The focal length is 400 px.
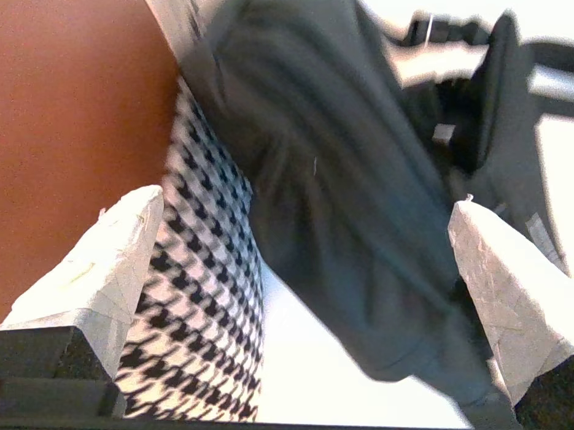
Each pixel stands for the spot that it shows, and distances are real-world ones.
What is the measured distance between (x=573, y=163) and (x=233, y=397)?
383 mm

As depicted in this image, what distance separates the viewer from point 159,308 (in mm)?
184

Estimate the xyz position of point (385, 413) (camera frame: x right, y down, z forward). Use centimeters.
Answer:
(7.6, 15.4, 31.0)

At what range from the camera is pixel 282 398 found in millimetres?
335

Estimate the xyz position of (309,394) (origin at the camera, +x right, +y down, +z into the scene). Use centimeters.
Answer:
(1.8, 15.0, 33.2)

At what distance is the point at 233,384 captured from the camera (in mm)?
280

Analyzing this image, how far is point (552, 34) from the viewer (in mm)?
512

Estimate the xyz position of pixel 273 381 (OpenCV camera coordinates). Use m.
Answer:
(-0.012, 0.145, 0.344)

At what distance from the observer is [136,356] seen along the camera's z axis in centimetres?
17.6

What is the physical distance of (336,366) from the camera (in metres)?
0.340

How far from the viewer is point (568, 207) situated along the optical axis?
0.373 m

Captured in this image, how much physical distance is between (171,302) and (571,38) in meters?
0.564

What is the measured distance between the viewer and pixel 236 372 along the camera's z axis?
0.281m

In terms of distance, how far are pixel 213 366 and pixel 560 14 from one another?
60.1 centimetres

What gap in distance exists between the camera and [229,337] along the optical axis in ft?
0.859
